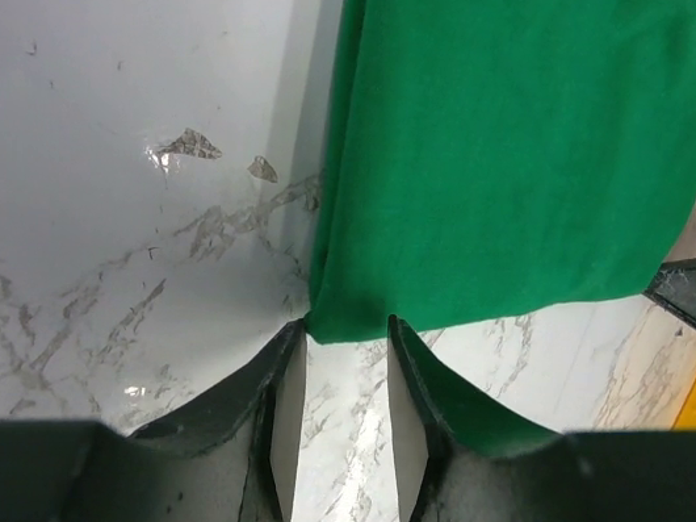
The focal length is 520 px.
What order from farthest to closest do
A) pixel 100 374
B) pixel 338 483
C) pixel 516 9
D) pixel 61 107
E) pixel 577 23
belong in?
1. pixel 338 483
2. pixel 577 23
3. pixel 516 9
4. pixel 100 374
5. pixel 61 107

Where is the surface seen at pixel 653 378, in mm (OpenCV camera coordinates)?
(238, 91, 396)

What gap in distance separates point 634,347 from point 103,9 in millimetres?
361

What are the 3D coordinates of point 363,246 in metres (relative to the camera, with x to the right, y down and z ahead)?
(0.004, -0.004, 0.147)

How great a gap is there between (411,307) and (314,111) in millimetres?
68

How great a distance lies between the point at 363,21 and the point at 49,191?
3.27 inches

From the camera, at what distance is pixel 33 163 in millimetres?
103

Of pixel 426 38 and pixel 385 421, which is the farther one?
pixel 385 421

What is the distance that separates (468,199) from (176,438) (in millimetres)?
124

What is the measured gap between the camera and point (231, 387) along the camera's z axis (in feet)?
0.31

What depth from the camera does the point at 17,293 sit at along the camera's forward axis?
10.9cm

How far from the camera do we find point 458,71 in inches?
5.71

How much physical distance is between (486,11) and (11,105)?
0.12 meters

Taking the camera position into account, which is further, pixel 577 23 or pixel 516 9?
pixel 577 23

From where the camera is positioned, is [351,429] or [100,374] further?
[351,429]

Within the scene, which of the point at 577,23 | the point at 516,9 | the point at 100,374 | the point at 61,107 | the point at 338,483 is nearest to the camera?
the point at 61,107

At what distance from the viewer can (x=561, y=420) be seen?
312 millimetres

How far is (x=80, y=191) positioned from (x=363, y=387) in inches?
4.62

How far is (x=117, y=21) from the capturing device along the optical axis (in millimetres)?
103

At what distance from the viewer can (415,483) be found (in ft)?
0.28

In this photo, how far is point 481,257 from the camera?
7.01 inches

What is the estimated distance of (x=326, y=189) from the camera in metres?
0.14

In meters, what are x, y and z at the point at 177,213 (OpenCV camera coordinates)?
(-0.041, -0.011, 0.124)
